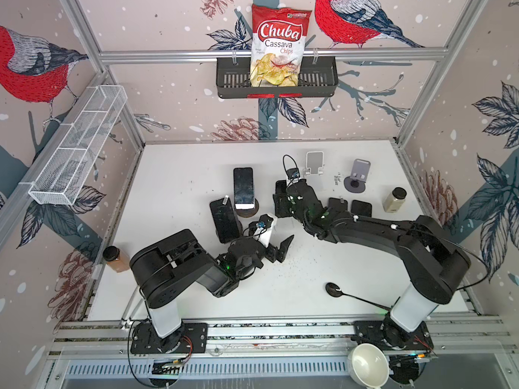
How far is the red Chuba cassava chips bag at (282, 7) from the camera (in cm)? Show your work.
Edges: (252, 4), (311, 10)
Real size ≈ 18.1 cm
Size in the image = sqrt((311 - 252)^2 + (10 - 4)^2) = 59 px
Focal length ≈ 270 px
Depth = focal length * real size / size in the image = 270 * 18.1 / 59 = 82.8 cm
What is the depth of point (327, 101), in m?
1.142
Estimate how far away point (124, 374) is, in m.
0.703
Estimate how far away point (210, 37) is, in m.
0.933
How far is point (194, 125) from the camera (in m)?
1.218
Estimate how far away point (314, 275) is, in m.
0.857
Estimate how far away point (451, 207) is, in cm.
96.2
